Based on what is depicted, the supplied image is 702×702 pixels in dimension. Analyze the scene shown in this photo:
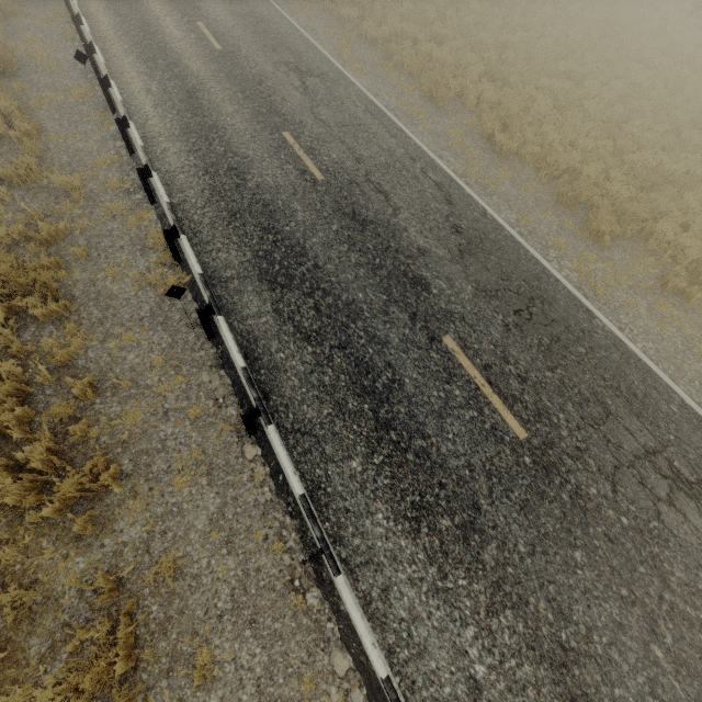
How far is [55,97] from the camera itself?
9.66 m

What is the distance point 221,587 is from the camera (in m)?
4.63

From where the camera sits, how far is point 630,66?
15.5 m

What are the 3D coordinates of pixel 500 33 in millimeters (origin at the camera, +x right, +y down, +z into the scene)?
(6435, -13648, 15086)

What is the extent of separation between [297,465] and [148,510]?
7.07 feet

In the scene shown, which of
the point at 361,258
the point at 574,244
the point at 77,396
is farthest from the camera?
the point at 574,244

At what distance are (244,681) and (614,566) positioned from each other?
519 centimetres

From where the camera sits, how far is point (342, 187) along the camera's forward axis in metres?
8.73

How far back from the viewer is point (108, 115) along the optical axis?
9.57 meters

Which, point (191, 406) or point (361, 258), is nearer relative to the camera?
point (191, 406)

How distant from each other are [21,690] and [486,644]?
17.8ft

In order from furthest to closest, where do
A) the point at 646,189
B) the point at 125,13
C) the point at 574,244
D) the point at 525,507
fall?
the point at 125,13 → the point at 646,189 → the point at 574,244 → the point at 525,507

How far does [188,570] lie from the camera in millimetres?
4680

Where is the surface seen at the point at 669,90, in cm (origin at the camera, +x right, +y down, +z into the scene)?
(1335, -1092, 1471)

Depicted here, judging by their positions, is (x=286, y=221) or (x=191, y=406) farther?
(x=286, y=221)

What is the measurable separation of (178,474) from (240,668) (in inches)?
98.5

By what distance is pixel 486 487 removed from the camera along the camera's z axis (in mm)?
5398

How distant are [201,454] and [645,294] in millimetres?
10277

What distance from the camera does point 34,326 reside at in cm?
622

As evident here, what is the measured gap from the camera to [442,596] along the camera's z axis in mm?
4664

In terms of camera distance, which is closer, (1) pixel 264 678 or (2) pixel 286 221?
(1) pixel 264 678

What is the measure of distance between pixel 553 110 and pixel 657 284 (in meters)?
7.74

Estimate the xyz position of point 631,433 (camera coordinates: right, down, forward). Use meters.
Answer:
(4.93, 1.46, 6.18)
